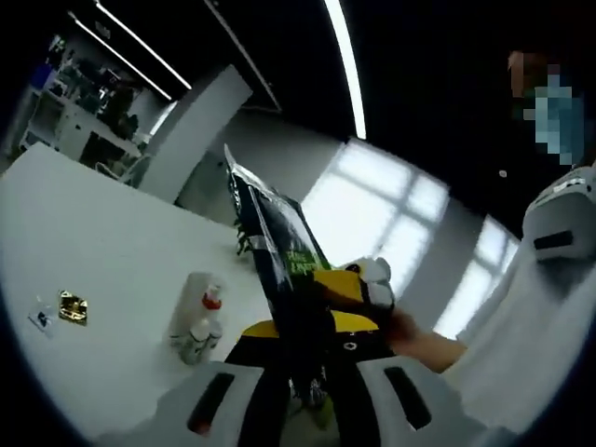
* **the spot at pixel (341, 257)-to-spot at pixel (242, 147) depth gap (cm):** 82
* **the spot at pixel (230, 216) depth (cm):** 300
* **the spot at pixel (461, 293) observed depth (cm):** 183
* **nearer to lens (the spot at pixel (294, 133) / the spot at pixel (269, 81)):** spot at pixel (269, 81)
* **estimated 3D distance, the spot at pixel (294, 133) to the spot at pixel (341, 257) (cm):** 216
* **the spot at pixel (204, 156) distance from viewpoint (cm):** 334
